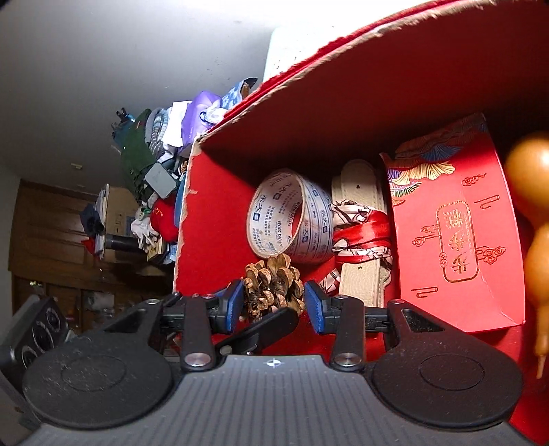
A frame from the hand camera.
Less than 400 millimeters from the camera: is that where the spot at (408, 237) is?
Yes
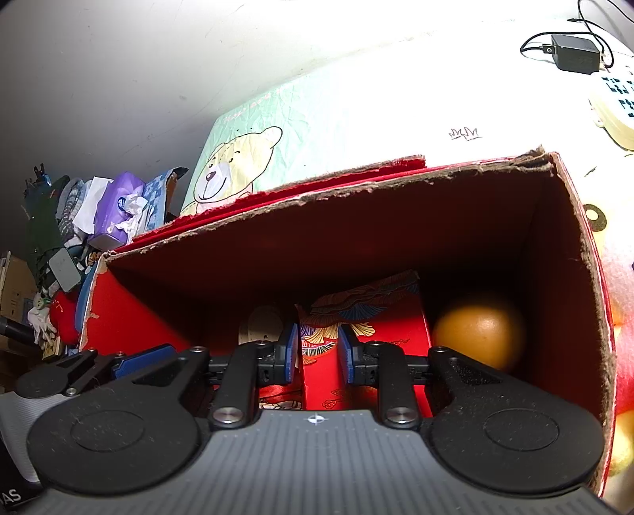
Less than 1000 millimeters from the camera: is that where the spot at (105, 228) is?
Yes
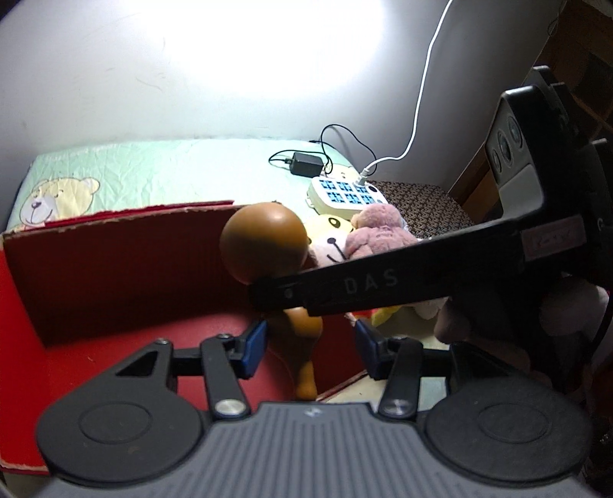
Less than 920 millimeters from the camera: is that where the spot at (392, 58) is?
Yes
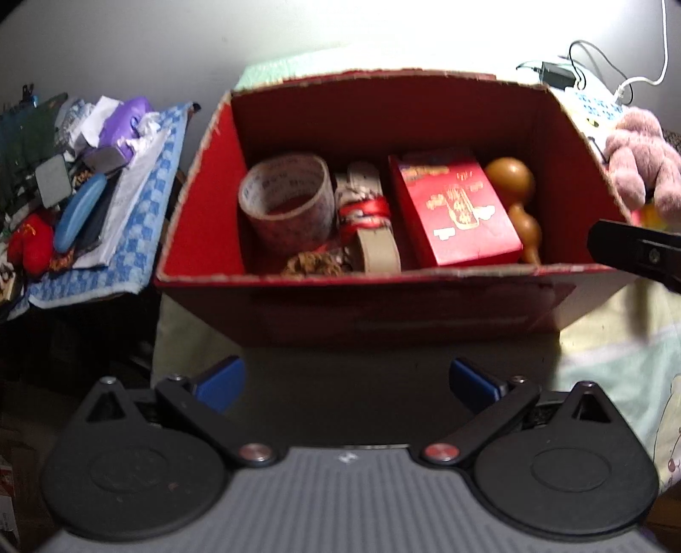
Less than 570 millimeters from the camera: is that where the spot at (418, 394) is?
Yes
